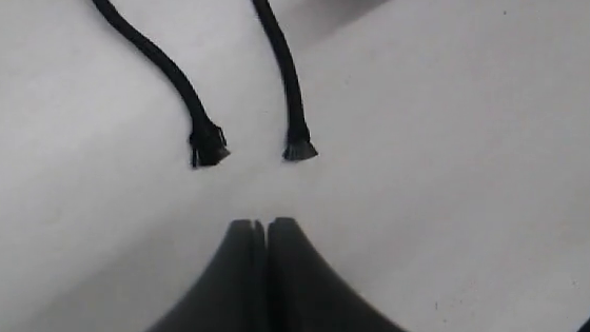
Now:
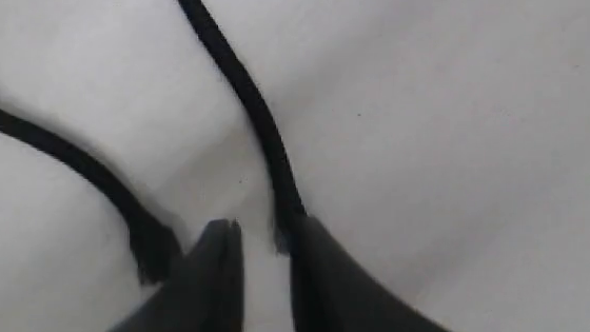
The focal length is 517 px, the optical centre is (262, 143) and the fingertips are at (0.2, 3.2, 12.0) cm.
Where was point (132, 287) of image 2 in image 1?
[185, 169]
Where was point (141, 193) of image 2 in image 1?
[204, 101]
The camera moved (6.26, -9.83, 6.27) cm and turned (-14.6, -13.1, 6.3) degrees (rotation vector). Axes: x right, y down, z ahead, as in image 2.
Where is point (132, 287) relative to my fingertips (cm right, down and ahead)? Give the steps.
In image 1: (185, 169)
Lens distortion: small
Corrected for the turn = (185, 169) rotated by (14.6, 13.1, -6.3) degrees = (300, 38)
Disparity in y = 38 - 287 = -249 px
Pixels from centre = 38 - 143 = -105 px
Depth = (focal length * move down - pixels from centre * move ahead) / disparity = (517 * (-9.83) - (-105) * 6.27) / (-249) = (-5082.11 - (-658.35)) / (-249) = -4423.76 / (-249) = 17.8 cm
Right of the camera = (x - centre x) * depth / focal length = (132 - 262) * 17.8 / 517 = -4.5 cm
Down from the camera = (y - centre y) * depth / focal length = (287 - 143) * 17.8 / 517 = 5.0 cm
From the fingertips = (right, down, depth) - fingertips = (-4.5, 5.0, 17.8) - (0.2, 3.2, 12.0) = (-4.7, 1.8, 5.8) cm
Would closing now pinch that exact spot? no
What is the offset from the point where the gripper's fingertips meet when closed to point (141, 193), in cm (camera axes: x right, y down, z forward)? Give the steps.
In image 1: (204, 101)
Lens distortion: small
Corrected for the turn = (204, 101) rotated by (14.6, 13.1, -6.3) degrees = (311, -37)
Disparity in y = -37 - 193 = -230 px
Pixels from centre = -37 - 143 = -180 px
Depth = (focal length * move down - pixels from centre * move ahead) / disparity = (517 * (-9.83) - (-180) * 6.27) / (-230) = (-5082.11 - (-1128.6)) / (-230) = -3953.51 / (-230) = 17.2 cm
Right of the camera = (x - centre x) * depth / focal length = (141 - 262) * 17.2 / 517 = -4.0 cm
Down from the camera = (y - centre y) * depth / focal length = (193 - 143) * 17.2 / 517 = 1.7 cm
From the fingertips = (right, down, depth) - fingertips = (-4.0, 1.7, 17.2) - (0.2, 3.2, 12.0) = (-4.2, -1.5, 5.2) cm
Would closing now pinch that exact spot? no
